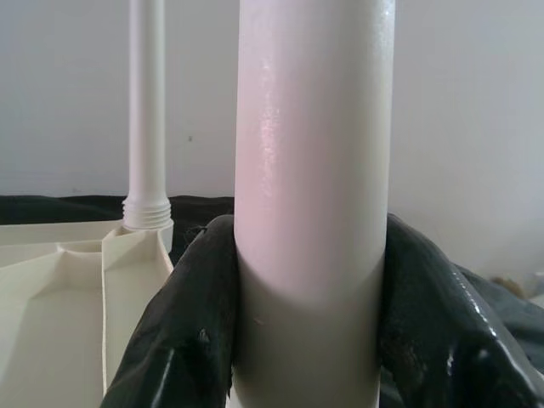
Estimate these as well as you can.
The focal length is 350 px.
The depth at the leg at (311, 152) is 6.4 centimetres.
Pixel (356, 173) appears at a camera distance of 6.5 centimetres.
distance from pixel (246, 70) to the leg at (311, 152) is roughly 2.3 centimetres
Pixel (351, 133) lies at roughly 6.4 centimetres from the camera.
